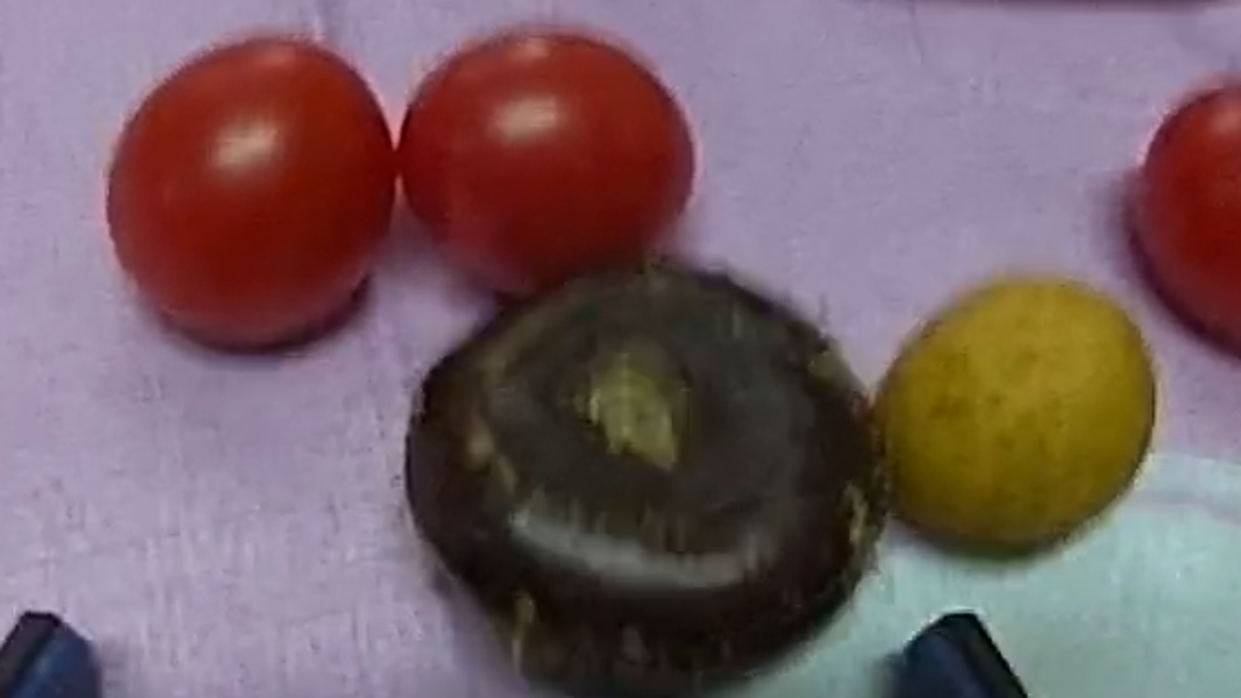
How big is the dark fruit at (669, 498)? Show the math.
Physical size ≈ 3.9 cm
Endpoints: (523, 304), (786, 654)
Size in the image = sqrt((786 - 523)^2 + (654 - 304)^2) = 438 px
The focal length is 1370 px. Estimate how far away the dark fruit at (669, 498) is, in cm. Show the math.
Distance = focal length * physical size / size in the image = 1370 * 3.9 / 438 = 12.2 cm
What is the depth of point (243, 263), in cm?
12.7
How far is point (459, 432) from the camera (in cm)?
11.6
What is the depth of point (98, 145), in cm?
15.6
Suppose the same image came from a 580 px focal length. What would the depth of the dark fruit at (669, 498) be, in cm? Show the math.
Distance = focal length * physical size / size in the image = 580 * 3.9 / 438 = 5.2 cm
